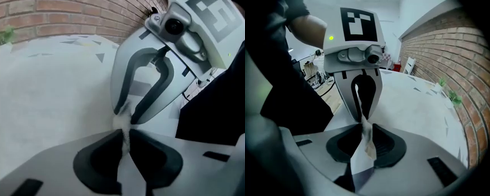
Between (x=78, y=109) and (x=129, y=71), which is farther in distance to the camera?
(x=78, y=109)

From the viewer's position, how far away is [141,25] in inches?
28.42

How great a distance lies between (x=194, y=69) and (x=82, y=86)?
199 mm

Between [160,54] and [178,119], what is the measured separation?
16.3 cm

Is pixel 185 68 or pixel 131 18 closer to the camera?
pixel 185 68

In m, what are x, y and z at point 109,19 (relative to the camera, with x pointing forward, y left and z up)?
(0.447, 0.097, 0.547)

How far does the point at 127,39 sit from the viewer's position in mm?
102

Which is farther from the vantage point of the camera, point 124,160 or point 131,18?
point 131,18

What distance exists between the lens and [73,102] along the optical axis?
0.445 ft

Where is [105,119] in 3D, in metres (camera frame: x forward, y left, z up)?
(0.136, 0.028, -0.035)

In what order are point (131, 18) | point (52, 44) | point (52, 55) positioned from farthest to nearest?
point (131, 18) > point (52, 44) > point (52, 55)

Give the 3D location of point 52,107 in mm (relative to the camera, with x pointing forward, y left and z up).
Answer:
(116, 113, -18)

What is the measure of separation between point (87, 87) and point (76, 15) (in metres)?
0.46

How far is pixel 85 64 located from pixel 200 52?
0.25 metres

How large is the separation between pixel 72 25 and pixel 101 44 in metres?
0.21

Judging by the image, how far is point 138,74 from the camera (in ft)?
0.88

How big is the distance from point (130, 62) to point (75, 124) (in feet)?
0.39

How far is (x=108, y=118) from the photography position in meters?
0.14

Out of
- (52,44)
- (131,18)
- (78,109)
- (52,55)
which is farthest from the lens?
(131,18)

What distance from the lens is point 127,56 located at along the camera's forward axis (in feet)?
0.35

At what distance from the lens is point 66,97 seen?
137mm

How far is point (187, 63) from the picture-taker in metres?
0.09

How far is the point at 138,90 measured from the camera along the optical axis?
0.21 m
